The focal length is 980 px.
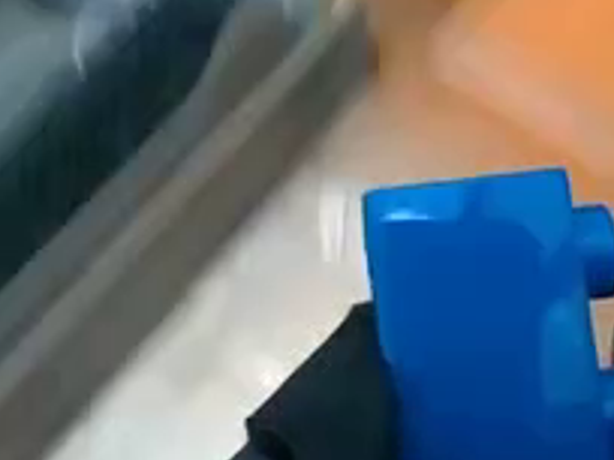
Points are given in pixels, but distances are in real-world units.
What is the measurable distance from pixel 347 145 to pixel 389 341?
0.291 metres

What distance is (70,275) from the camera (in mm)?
349

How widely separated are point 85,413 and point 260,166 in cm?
10.4

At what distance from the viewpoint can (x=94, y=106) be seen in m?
0.664

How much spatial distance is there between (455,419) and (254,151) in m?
0.278

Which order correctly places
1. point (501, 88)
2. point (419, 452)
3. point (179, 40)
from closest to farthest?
point (419, 452), point (501, 88), point (179, 40)

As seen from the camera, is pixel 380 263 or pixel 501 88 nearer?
pixel 380 263

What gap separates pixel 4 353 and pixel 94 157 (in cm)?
32.3

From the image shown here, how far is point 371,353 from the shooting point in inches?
3.63

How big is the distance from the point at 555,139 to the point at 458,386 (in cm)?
26.6

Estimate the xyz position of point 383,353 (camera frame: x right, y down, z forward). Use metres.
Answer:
(0.007, 0.012, 0.092)

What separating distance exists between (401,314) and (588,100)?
0.318 meters

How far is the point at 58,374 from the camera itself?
331 mm

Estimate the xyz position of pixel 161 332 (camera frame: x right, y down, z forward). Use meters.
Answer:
(-0.049, 0.035, 0.350)

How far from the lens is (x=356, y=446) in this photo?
7.4 cm

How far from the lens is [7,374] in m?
0.329

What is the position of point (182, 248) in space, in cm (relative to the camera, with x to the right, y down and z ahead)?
(-4.2, 0.6, 35.0)

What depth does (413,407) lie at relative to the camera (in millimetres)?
81

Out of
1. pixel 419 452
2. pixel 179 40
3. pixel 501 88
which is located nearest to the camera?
pixel 419 452

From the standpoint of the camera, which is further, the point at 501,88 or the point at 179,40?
the point at 179,40

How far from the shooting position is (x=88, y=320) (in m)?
0.333

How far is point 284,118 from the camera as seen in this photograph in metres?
0.366
